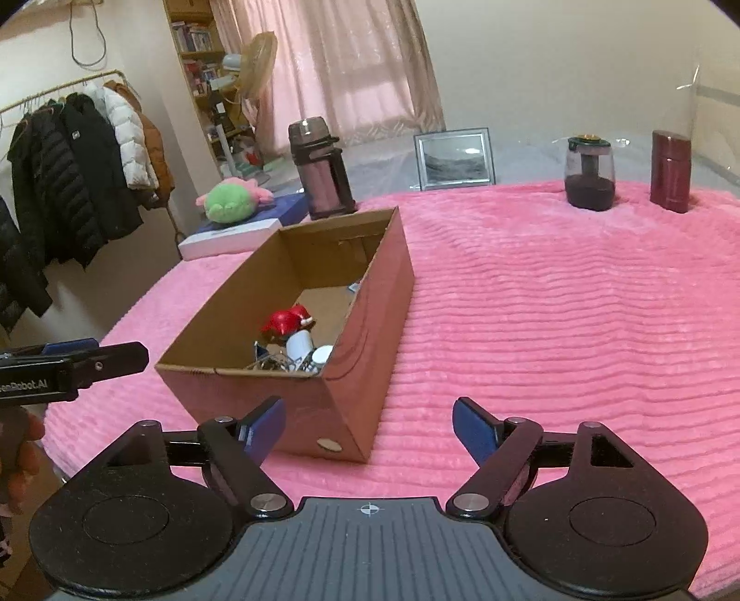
What is the distance between the camera and the spot at pixel <342, 44>?
Roughly 1707mm

Find the distance between the spot at pixel <207, 205> and the camera.
Roughly 886mm

Is the spot at pixel <299, 153> more in the foreground than the spot at pixel <218, 316>? (yes/no)
No

